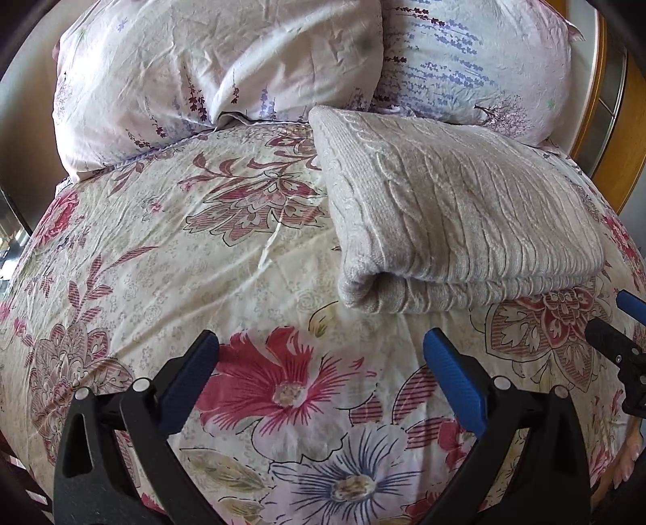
Distance from camera to pixel column 399, row 312: does it exceed 30cm? Reply YES or NO. Answer: NO.
I'm checking: pixel column 299, row 109 further than 10cm from the camera? Reply YES or NO. Answer: YES.
how far is pixel column 399, row 312 from pixel column 483, row 122 in real life
Measure in centimeters. Answer: Approximately 38.5cm.
How far does the camera sit from pixel column 277, row 471 (centimeters)? Answer: Approximately 7.6cm.
